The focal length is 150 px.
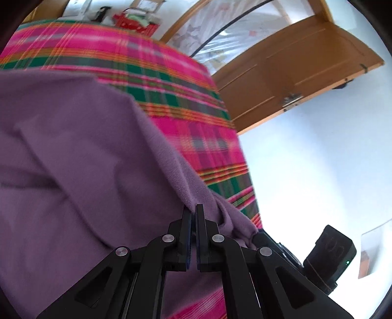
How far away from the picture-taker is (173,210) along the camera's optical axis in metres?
0.138

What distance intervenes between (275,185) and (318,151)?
47.3 cm

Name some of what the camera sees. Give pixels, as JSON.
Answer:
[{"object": "purple fleece garment", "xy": [73, 159]}]

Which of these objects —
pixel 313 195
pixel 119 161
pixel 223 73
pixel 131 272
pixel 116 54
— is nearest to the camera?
pixel 131 272

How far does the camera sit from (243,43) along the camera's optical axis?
1.207 metres

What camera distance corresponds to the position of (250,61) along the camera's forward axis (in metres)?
1.197

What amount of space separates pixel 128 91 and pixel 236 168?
0.956ft

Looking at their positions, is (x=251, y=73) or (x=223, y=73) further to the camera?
(x=223, y=73)

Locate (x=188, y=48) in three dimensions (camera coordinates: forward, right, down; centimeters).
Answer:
(126.5, -7.7, -131.0)

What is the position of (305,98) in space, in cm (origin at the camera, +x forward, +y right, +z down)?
(71.9, 73.5, -46.4)

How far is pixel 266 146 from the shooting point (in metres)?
1.232

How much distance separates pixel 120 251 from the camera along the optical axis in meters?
0.065

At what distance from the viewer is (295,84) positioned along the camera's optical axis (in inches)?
30.55

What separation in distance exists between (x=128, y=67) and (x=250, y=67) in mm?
1401

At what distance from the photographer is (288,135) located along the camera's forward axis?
107.9 cm

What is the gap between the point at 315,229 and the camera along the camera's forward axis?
0.850m

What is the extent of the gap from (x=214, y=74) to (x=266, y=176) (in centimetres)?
135.7

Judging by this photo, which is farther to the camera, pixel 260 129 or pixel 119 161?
pixel 260 129
